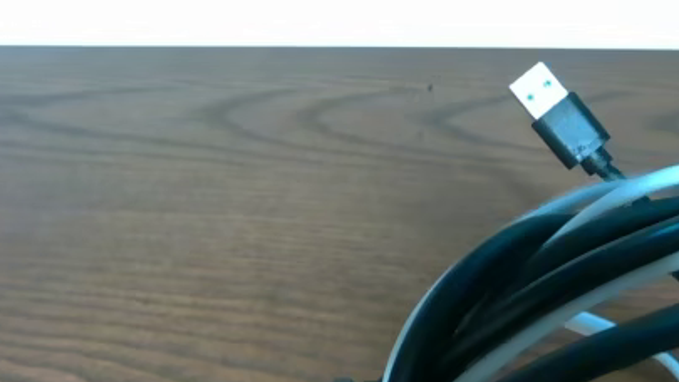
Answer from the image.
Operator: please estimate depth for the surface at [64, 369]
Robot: 365 mm
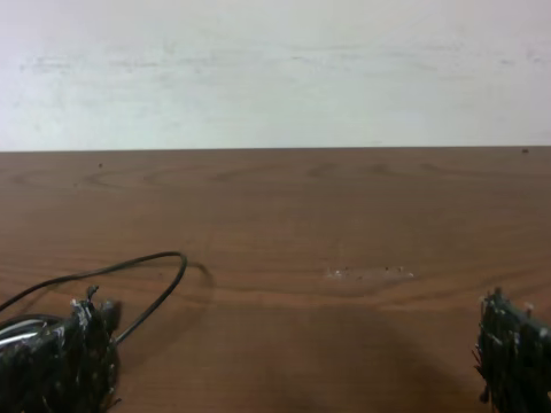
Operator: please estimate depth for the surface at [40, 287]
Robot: 360 mm
